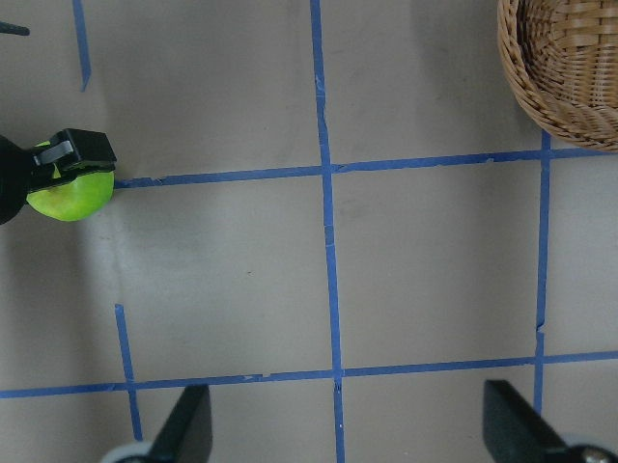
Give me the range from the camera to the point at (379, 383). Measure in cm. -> around 52.9 centimetres
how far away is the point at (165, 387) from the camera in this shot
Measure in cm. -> around 53.1 centimetres
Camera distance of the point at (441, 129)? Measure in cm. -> around 47.5 centimetres
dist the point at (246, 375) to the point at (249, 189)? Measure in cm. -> around 21.9 centimetres
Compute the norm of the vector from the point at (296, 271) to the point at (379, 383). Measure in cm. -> around 16.7 centimetres
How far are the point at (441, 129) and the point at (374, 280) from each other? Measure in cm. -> around 17.9 centimetres
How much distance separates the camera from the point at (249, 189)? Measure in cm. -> around 48.7 centimetres
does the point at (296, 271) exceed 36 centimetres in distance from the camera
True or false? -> true
